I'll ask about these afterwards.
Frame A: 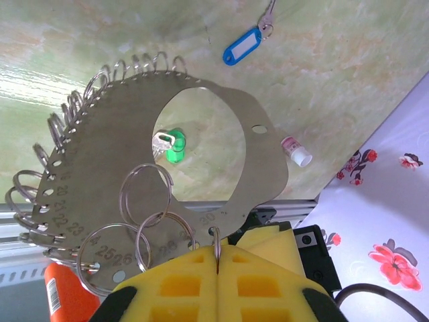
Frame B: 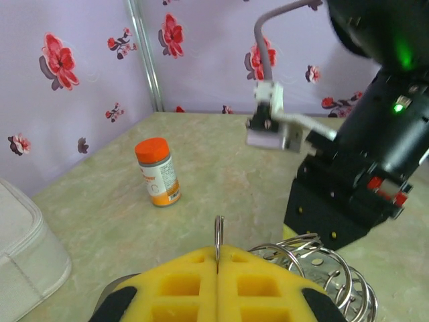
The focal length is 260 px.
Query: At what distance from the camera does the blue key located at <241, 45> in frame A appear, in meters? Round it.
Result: I'd estimate 0.27 m.
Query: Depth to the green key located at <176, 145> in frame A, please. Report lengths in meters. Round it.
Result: 0.31 m.
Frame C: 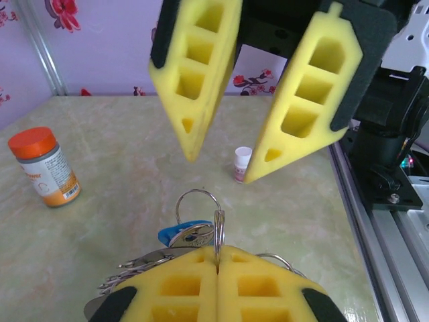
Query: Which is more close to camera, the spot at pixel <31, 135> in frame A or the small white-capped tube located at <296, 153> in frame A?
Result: Pretty sure it's the spot at pixel <31, 135> in frame A.
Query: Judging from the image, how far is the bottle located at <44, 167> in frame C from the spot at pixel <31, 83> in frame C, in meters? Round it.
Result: Estimated: 0.50 m.
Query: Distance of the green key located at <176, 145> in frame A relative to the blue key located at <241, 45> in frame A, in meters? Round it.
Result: Estimated: 0.13 m.
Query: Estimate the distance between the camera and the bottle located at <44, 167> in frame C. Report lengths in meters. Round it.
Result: The depth is 0.34 m.
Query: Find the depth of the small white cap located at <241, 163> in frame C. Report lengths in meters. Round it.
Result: Somewhere near 0.38 m.
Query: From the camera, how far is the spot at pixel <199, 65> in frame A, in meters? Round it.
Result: Approximately 0.27 m.
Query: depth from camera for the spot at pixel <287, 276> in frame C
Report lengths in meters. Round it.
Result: Somewhere near 0.07 m.
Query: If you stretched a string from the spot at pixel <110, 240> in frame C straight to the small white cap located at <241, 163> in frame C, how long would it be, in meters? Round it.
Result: Straight line: 0.20 m.
